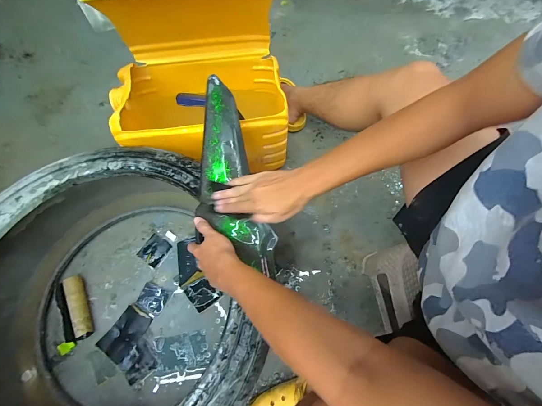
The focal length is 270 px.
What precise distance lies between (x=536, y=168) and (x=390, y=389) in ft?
0.73

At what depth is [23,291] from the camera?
2.012 ft

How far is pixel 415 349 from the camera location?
1.055ft

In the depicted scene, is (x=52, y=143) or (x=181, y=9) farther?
(x=52, y=143)

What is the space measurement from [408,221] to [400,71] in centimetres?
28.0

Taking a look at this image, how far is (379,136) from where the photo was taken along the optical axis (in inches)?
13.65

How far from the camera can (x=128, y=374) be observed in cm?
58.3

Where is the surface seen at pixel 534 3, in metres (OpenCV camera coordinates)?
(1.075, -0.815, 1.091)

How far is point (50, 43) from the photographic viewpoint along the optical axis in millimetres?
1022

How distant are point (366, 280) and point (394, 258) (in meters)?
0.16

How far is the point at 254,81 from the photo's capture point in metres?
0.75

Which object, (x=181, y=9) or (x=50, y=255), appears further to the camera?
(x=50, y=255)

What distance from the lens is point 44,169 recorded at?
0.52m

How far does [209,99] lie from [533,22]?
1.40m

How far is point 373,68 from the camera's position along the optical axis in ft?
3.20

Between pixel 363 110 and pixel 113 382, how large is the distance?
802 millimetres

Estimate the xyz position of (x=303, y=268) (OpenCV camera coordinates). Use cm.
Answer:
(8.2, 16.7, 67.2)

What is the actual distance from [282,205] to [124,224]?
0.52m

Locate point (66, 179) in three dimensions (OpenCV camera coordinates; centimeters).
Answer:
(-40.9, -4.6, 52.8)

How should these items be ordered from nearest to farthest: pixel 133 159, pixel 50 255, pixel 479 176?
pixel 479 176, pixel 133 159, pixel 50 255

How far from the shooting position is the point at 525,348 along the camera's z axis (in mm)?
179

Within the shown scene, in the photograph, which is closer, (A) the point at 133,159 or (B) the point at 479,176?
(B) the point at 479,176

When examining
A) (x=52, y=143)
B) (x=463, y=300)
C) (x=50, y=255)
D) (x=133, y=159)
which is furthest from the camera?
(x=52, y=143)
